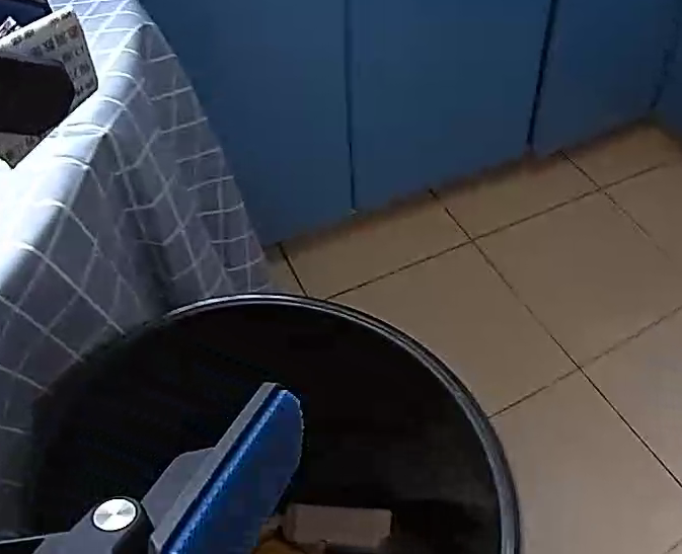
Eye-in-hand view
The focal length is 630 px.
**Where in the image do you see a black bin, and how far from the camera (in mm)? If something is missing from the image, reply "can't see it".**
<488, 500>, 251 mm

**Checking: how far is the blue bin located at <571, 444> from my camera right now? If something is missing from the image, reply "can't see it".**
can't see it

